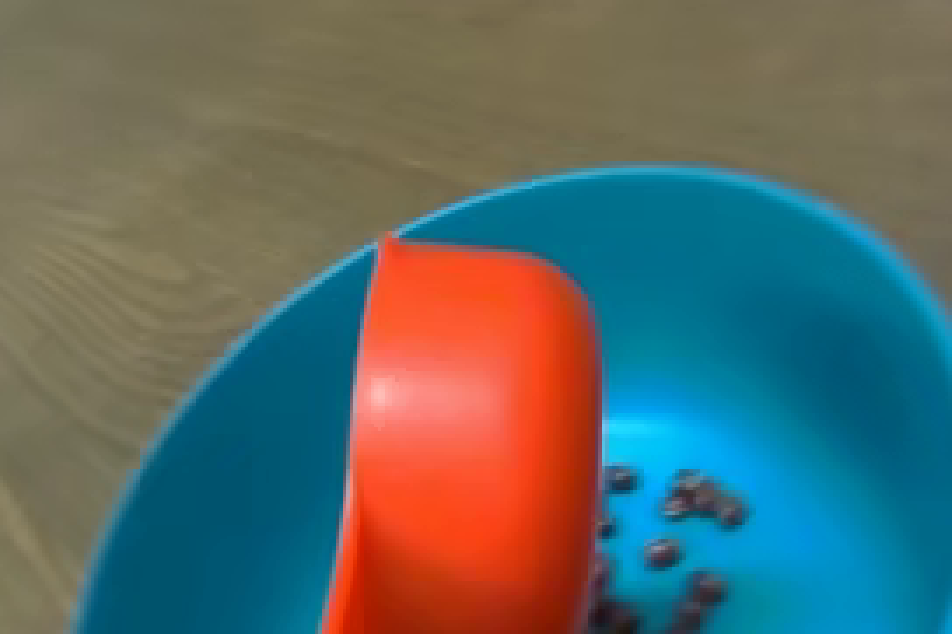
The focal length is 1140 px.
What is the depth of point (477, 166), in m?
0.456
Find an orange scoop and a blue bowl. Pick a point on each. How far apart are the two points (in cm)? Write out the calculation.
Orange scoop: at (470, 513), depth ≈ 12.6 cm
Blue bowl: at (789, 369), depth ≈ 22.8 cm
Offset in the image plane ≈ 7.7 cm
Depth offset = 22.8 − 12.6 = 10.2 cm
Straight-line distance = √(offset in the image plane² + depth offset²) = √(7.7² + 10.2²) = 12.8 cm
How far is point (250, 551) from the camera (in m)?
0.264
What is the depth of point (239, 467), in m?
0.262
